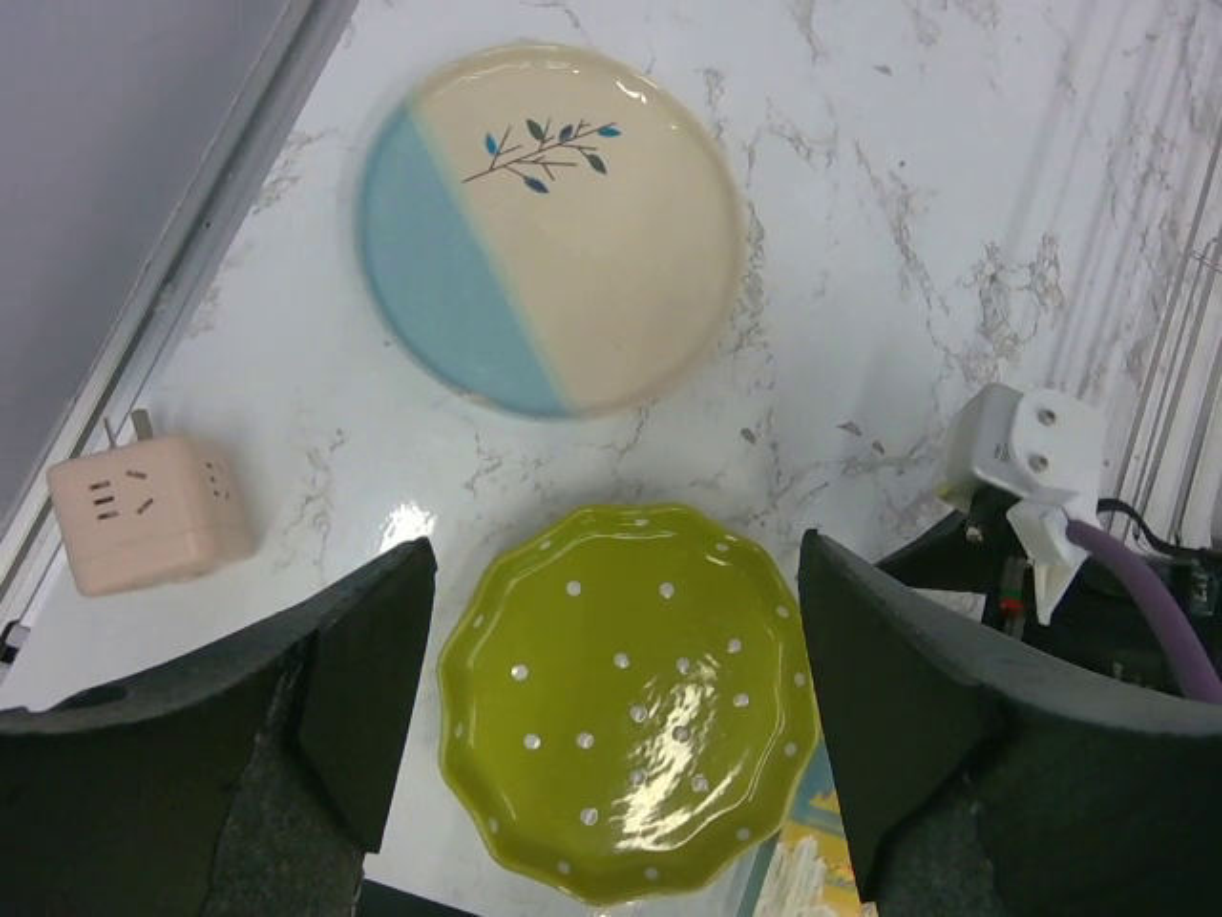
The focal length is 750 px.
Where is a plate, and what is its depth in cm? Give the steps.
Location: (554, 239)
Edge pixels: (358, 231), (743, 231)
Apparent size = 743 - 358 = 385 px
Real size ≈ 21.1 cm
Depth = focal length * real size / apparent size = 750 * 21.1 / 385 = 41.1 cm
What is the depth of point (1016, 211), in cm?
46.9
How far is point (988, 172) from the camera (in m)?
0.468
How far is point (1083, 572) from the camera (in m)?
0.276
